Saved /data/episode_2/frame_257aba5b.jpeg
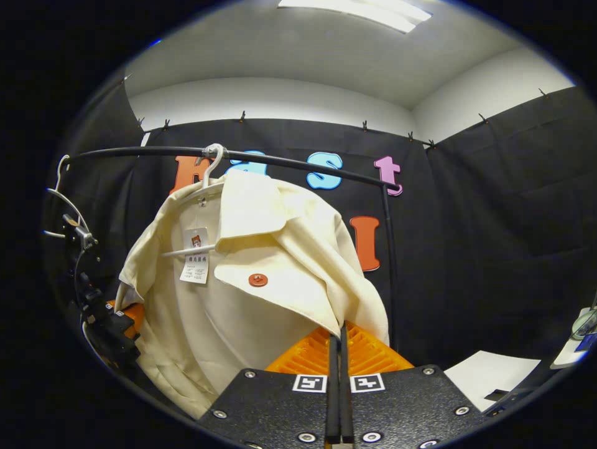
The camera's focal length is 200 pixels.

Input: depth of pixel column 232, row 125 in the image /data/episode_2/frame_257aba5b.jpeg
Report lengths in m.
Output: 1.062 meters
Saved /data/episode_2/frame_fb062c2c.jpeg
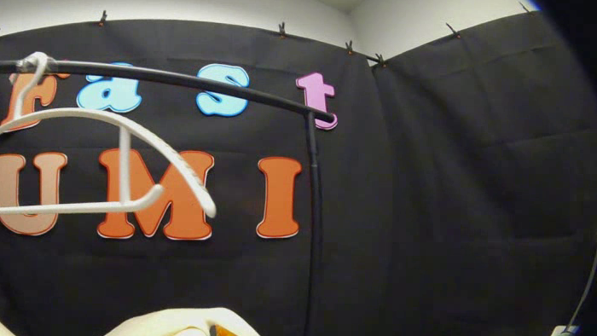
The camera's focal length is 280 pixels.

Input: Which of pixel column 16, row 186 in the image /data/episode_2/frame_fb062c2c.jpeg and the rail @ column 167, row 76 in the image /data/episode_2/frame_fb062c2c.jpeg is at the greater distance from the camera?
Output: pixel column 16, row 186 in the image /data/episode_2/frame_fb062c2c.jpeg
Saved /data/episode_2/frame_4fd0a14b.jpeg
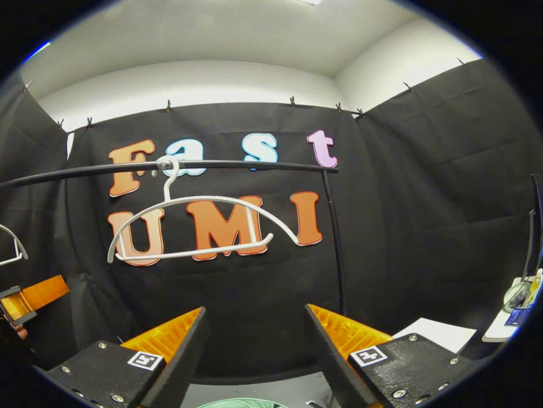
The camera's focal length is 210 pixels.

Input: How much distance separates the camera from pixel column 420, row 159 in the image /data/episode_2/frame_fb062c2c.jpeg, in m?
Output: 1.215 meters
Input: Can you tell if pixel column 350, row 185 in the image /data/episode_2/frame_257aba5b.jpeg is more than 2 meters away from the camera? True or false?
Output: false
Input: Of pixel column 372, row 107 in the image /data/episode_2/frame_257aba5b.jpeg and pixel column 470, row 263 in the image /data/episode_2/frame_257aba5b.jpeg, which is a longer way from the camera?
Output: pixel column 372, row 107 in the image /data/episode_2/frame_257aba5b.jpeg
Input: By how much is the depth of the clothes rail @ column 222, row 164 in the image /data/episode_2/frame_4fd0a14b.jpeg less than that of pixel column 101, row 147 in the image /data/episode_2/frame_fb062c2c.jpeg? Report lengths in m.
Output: 0.311 meters
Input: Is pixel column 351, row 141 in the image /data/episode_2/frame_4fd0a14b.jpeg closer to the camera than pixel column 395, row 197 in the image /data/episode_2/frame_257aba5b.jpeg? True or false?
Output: false
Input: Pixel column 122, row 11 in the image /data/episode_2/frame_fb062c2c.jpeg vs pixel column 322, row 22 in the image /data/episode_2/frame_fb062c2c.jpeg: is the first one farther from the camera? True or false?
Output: false
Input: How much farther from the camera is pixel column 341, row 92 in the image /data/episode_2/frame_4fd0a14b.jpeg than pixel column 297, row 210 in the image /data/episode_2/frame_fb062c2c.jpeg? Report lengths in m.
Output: 1.078 meters
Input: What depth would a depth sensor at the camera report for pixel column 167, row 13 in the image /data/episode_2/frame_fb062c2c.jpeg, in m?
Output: 1.183 meters
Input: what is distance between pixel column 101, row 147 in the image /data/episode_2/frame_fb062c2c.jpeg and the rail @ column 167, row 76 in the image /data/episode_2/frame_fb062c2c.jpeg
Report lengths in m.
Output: 0.628 meters
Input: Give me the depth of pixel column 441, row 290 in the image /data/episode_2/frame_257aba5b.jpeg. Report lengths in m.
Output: 0.967 meters
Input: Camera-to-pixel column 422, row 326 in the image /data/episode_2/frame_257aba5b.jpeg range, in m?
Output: 0.895 meters
